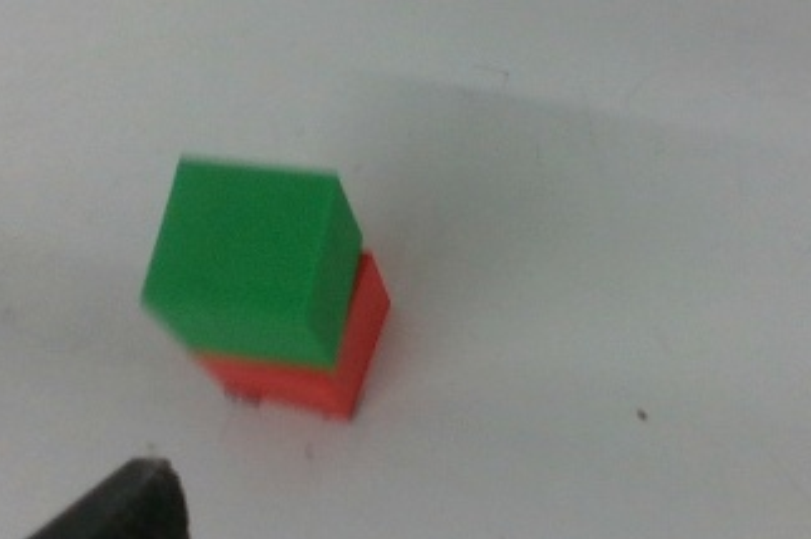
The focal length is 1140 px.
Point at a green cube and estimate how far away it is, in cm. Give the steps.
Location: (258, 245)
Endpoints: (155, 248), (353, 274)
Apparent span = √((353 − 155)² + (274 − 248)²) = 200 px
Physical span ≈ 6.4 cm
Distance = focal length × physical span ÷ apparent span = 1140 × 6.4 ÷ 200 = 36.5 cm
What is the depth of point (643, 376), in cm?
42.7
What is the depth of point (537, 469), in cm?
41.7
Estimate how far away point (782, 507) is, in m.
0.41
